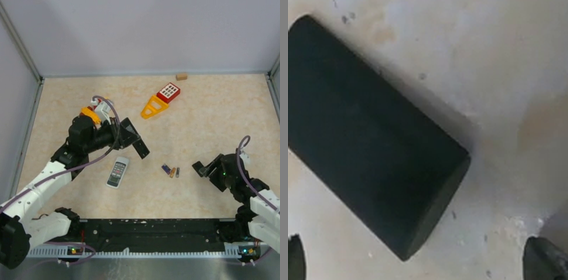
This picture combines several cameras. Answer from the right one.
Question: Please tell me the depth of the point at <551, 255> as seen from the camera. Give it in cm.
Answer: About 12.5 centimeters

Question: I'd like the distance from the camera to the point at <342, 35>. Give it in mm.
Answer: About 166 millimeters

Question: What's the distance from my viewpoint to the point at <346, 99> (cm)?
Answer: About 16.2 centimeters

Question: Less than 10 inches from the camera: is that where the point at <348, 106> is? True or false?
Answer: True

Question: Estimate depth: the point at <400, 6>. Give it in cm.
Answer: About 15.3 centimeters

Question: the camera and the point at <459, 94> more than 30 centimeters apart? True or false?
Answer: False

